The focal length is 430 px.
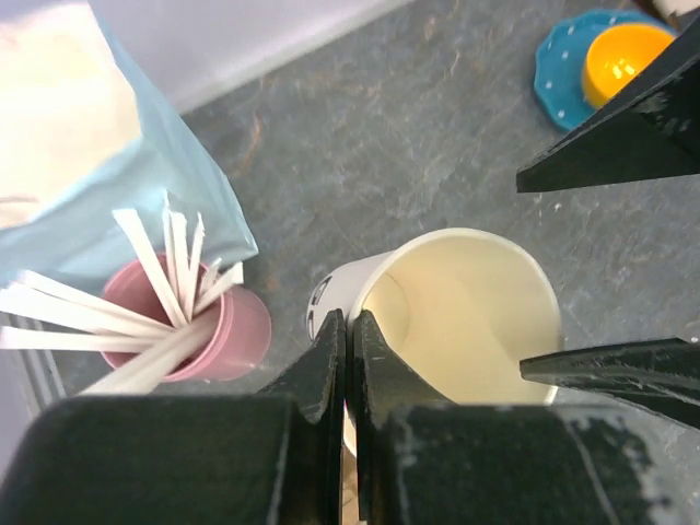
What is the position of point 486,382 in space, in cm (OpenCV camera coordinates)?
(5.6, 5.1, 18.6)

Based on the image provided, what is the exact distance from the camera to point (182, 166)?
1.037 ft

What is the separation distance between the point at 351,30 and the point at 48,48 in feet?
1.335

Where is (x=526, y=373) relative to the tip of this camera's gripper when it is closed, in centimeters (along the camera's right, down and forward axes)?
(6.6, 2.2, 1.1)

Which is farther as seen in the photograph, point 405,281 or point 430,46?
point 430,46

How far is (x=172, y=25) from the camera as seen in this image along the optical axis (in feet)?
1.607

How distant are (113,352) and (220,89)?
0.385 m

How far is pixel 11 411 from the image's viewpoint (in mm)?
488

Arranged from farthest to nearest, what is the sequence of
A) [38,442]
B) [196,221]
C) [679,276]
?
[679,276]
[196,221]
[38,442]

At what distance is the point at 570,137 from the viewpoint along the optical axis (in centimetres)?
17.4

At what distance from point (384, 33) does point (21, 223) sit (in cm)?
50.2

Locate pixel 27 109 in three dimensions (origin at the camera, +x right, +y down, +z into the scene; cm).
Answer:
(-20.3, -9.6, 26.3)

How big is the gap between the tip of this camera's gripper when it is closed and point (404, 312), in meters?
0.098

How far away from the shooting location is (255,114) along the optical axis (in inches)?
22.04

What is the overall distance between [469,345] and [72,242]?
0.886 ft

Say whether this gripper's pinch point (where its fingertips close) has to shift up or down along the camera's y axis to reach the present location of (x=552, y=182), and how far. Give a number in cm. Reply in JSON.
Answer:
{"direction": "up", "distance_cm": 5.6}

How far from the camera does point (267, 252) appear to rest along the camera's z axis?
511 millimetres

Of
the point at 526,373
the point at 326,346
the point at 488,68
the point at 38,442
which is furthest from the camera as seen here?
the point at 488,68

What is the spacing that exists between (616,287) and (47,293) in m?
0.546

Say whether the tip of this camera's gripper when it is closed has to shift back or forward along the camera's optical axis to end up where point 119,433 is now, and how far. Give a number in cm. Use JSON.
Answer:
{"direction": "back", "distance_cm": 11.7}

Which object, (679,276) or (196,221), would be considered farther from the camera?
(679,276)

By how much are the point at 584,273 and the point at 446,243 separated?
15.52 inches

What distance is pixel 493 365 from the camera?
0.186m

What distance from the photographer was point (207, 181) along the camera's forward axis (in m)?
0.388

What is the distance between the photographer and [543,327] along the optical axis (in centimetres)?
16.9

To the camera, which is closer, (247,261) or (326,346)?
(326,346)

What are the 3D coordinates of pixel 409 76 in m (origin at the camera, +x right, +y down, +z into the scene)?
(0.070, -0.248, 0.563)
